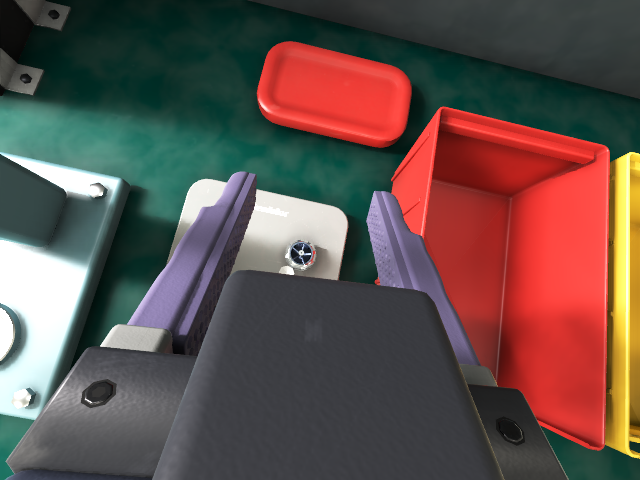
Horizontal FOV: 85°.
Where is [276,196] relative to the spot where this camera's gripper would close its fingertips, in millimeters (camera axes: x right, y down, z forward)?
(-43, -25, 197)

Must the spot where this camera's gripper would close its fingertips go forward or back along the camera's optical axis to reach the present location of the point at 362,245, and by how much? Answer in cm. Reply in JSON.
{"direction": "forward", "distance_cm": 21.4}

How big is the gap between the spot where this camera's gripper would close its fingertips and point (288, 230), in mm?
193

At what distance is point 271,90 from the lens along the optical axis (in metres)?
0.381

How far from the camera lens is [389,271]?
12.0cm

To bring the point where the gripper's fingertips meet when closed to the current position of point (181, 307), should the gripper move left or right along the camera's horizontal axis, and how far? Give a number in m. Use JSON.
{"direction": "left", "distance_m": 0.031}

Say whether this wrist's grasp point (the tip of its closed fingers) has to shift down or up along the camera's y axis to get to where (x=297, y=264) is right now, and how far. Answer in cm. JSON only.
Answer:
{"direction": "down", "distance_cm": 4.4}

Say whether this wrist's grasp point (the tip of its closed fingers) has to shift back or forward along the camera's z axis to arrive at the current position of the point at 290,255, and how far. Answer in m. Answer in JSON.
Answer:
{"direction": "forward", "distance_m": 0.164}

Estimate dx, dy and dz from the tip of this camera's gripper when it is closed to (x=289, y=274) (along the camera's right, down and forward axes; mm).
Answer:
(-2, 25, -115)

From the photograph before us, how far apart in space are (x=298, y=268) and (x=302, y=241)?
0.088 ft

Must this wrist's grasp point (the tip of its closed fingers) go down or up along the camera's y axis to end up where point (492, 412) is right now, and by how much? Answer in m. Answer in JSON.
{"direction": "down", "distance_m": 0.051}

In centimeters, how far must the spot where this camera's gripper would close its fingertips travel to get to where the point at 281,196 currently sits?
20.2

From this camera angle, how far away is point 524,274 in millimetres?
356

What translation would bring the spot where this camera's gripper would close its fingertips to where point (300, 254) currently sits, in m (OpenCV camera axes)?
(-0.015, 0.034, 0.163)

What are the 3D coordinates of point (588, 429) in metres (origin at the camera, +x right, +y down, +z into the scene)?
(0.195, 0.138, 0.253)

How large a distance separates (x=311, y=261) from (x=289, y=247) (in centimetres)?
2.5

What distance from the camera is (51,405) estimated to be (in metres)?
0.051

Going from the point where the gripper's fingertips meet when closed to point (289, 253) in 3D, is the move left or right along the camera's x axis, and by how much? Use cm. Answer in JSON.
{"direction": "left", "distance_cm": 2.6}

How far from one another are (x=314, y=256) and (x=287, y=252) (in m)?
0.026

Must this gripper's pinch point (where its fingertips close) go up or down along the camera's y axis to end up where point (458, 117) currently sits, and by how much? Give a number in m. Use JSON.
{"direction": "up", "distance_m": 0.081}
